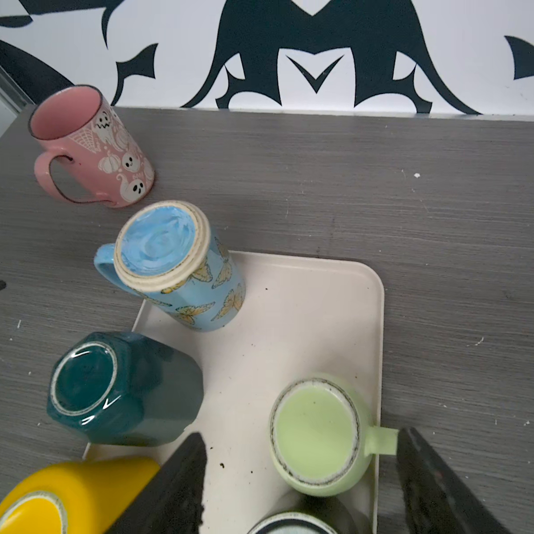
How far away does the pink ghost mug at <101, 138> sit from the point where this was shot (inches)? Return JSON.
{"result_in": 13.7}
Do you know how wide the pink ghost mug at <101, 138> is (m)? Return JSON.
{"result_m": 0.113}
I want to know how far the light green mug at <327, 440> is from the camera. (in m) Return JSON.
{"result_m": 0.186}
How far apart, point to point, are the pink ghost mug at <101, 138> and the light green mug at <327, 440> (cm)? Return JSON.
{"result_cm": 38.3}
